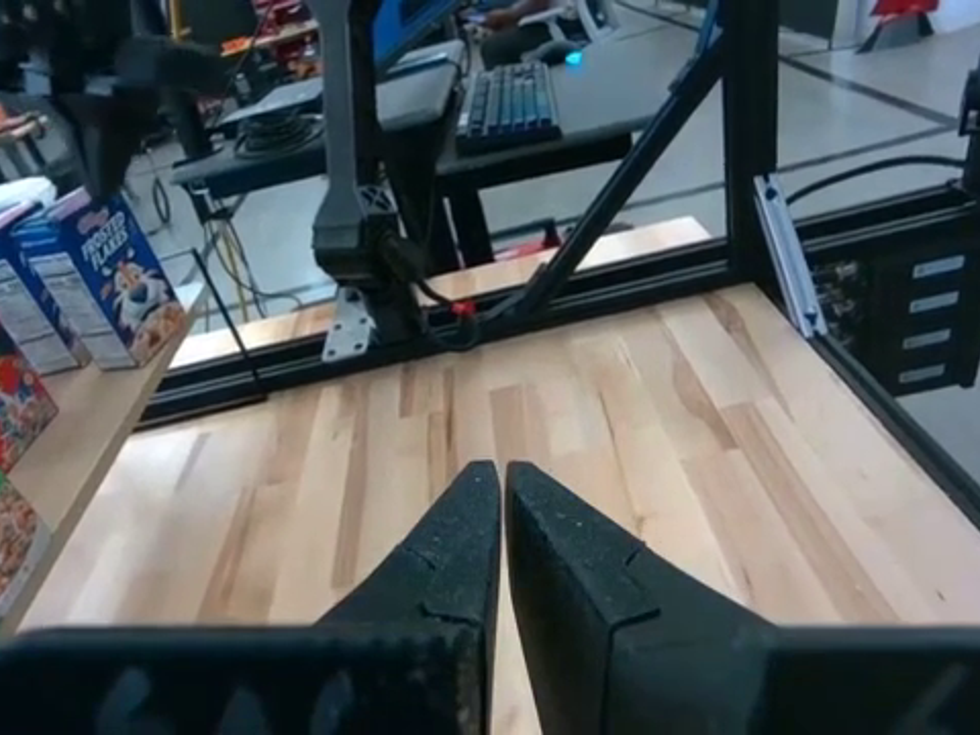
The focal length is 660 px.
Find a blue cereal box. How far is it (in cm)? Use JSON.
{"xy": [92, 258], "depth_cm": 48.4}
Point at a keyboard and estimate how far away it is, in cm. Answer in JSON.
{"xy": [509, 109], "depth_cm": 106.2}
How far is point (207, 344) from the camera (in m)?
0.807
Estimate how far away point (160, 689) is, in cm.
3.6
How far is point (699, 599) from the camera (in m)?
0.062
